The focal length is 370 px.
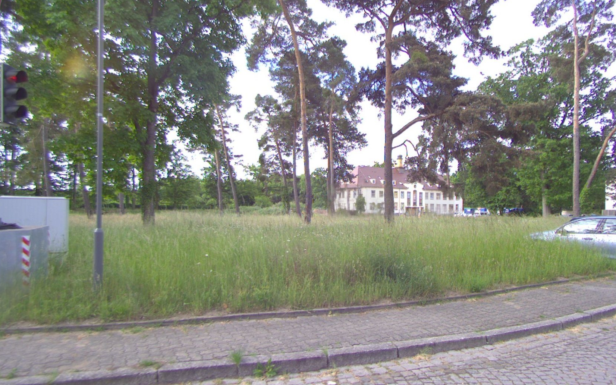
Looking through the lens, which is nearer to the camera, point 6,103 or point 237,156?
point 6,103

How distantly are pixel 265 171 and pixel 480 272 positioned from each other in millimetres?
57226

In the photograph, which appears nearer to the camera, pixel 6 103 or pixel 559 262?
pixel 6 103

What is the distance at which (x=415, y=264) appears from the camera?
6.29 m

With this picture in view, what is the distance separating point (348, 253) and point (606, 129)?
190ft

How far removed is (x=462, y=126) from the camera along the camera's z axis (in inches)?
502

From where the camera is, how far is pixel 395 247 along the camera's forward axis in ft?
24.1

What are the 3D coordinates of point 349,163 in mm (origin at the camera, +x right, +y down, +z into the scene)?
(6644, -4360, 58533)

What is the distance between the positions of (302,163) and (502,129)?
52.9ft

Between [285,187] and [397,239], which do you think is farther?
[285,187]

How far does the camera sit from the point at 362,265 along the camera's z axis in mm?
6339

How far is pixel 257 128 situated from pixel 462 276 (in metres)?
54.7

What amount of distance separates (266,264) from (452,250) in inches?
147

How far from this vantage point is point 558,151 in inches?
2277

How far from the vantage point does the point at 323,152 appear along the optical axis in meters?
52.5

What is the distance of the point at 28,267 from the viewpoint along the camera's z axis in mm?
5254

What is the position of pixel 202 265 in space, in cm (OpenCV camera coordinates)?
(-179, 120, 624)

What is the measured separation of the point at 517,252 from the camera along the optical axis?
781 cm

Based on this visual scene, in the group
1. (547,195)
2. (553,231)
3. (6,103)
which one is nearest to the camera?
(6,103)

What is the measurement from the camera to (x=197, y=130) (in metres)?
18.8

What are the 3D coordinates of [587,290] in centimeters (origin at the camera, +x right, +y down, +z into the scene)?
(519, 175, 663)

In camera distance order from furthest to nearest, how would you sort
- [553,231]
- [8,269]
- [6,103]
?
[553,231] > [6,103] > [8,269]

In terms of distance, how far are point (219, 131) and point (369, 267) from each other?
52.7 metres
